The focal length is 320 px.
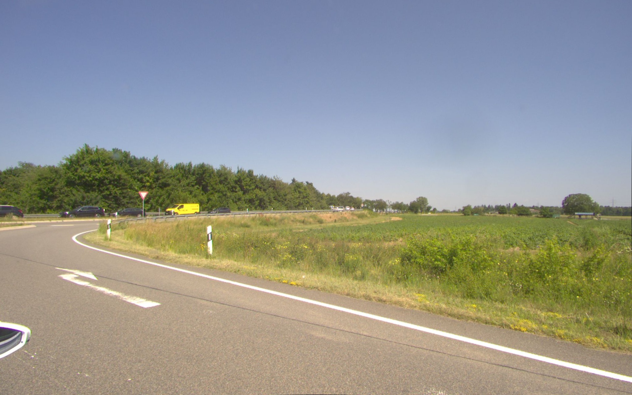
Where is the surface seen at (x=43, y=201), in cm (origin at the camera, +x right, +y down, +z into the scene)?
(-3844, -21, 4558)

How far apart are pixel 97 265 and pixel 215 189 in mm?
61480

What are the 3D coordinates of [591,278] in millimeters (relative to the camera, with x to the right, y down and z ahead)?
(6032, 1587, 7083)

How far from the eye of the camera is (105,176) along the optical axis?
4795 cm

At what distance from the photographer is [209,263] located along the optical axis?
29.2 ft

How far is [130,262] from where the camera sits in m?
9.29

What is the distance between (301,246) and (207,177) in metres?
59.2

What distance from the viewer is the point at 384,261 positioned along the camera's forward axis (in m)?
9.81

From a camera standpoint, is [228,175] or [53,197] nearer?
[53,197]

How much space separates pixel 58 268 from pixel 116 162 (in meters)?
51.6

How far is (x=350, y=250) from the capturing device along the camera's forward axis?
411 inches

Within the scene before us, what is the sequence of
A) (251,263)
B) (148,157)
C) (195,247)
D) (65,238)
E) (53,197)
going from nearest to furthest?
(251,263)
(195,247)
(65,238)
(53,197)
(148,157)

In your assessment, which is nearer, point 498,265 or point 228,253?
point 498,265

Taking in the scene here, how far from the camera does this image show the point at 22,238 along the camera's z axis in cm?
1597

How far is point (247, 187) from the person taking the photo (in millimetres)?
72392

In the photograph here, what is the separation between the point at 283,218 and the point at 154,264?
48249mm

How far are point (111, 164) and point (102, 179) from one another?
117 inches

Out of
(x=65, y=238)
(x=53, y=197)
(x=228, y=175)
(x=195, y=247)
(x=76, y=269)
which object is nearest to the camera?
(x=76, y=269)

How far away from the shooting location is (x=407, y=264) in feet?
29.5

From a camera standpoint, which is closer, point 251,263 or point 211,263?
point 211,263

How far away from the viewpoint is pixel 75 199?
147ft

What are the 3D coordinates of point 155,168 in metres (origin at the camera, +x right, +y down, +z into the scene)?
(-27.92, -5.94, 56.10)

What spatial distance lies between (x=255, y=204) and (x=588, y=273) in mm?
69924
